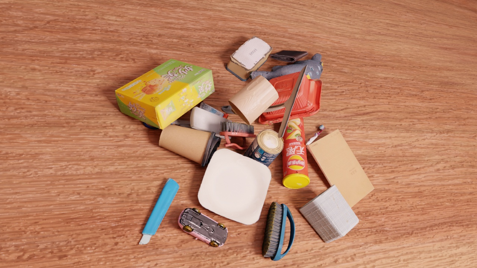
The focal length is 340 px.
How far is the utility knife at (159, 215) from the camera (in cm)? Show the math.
Edge pixels: (174, 180), (142, 244)
Real size across the view ~ 16.2 cm
Size in pixels = sqrt((174 - 142)**2 + (244 - 180)**2) = 72 px
Distance from the camera = focal length * real size / size in pixels = 340 * 16.2 / 72 = 76.5 cm
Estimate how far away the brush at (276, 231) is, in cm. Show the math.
Edge pixels: (283, 203), (274, 260)
Real size across the view ~ 13.9 cm
Size in pixels = sqrt((283 - 274)**2 + (260 - 203)**2) = 58 px
Distance from the camera = focal length * real size / size in pixels = 340 * 13.9 / 58 = 81.5 cm
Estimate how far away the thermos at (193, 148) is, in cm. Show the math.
Edge pixels: (162, 130), (213, 154)
Real size across the view ~ 14.2 cm
Size in pixels = sqrt((213 - 162)**2 + (154 - 130)**2) = 56 px
Distance from the camera = focal length * real size / size in pixels = 340 * 14.2 / 56 = 86.2 cm
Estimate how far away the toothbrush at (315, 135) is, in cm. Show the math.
Edge pixels: (323, 125), (306, 145)
Real size across the view ~ 7.8 cm
Size in pixels = sqrt((323 - 306)**2 + (145 - 125)**2) = 26 px
Distance from the camera = focal length * real size / size in pixels = 340 * 7.8 / 26 = 102.0 cm
